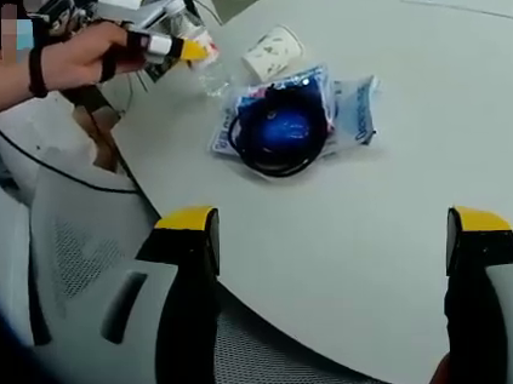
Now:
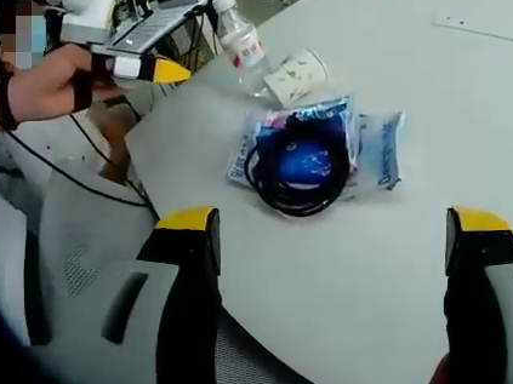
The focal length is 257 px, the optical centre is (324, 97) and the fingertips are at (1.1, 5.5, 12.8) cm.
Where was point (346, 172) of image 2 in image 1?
[325, 132]
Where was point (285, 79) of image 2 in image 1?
[262, 55]
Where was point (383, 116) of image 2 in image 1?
[357, 81]
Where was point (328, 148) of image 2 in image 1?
[305, 114]
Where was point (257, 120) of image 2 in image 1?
[238, 93]
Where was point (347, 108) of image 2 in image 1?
[322, 74]
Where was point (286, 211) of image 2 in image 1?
[268, 173]
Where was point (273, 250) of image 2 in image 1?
[259, 213]
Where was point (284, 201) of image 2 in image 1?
[265, 163]
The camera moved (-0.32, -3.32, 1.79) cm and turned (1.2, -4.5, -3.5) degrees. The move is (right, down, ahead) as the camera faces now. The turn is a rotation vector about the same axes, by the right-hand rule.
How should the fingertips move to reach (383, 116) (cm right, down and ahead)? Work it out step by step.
Match in image 1: (357, 81)
Lens distortion: small
With the camera's turn undone = (357, 81) rotated by (-1.2, 4.5, 3.5) degrees = (378, 89)
Shift in y = 89 - 116 = -27 px
Pixels from centre = 89 - 97 = -8 px
Depth = (focal length × move down - pixels from centre × move ahead) / shift = (257 × (-3.32) - (-8) × 1.79) / (-27) = (-853.24 - (-14.32)) / (-27) = -838.92 / (-27) = 31.1 cm
Right of the camera ≈ 7.3 cm
Down from the camera ≈ 2.4 cm
From the fingertips = (right, down, depth) - fingertips = (7.3, 2.4, 31.1) - (1.1, 5.5, 12.8) = (6.2, -3.1, 18.3) cm
Would the fingertips close on that exact spot? no
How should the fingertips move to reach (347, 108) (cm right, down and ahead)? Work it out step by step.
Match in image 1: (322, 74)
Lens distortion: small
With the camera's turn undone = (322, 74) rotated by (-1.2, 4.5, 3.5) degrees = (343, 80)
Shift in y = 80 - 108 = -28 px
Pixels from centre = 80 - 97 = -17 px
Depth = (focal length × move down - pixels from centre × move ahead) / shift = (257 × (-3.32) - (-17) × 1.79) / (-28) = (-853.24 - (-30.43)) / (-28) = -822.81 / (-28) = 29.4 cm
Right of the camera = (x - centre x) × depth / focal length = (347 - 324) × 29.4 / 257 = 2.6 cm
Down from the camera = (y - centre y) × depth / focal length = (108 - 97) × 29.4 / 257 = 1.3 cm
From the fingertips = (right, down, depth) - fingertips = (2.6, 1.3, 29.4) - (1.1, 5.5, 12.8) = (1.5, -4.2, 16.6) cm
Would the fingertips close on that exact spot? no
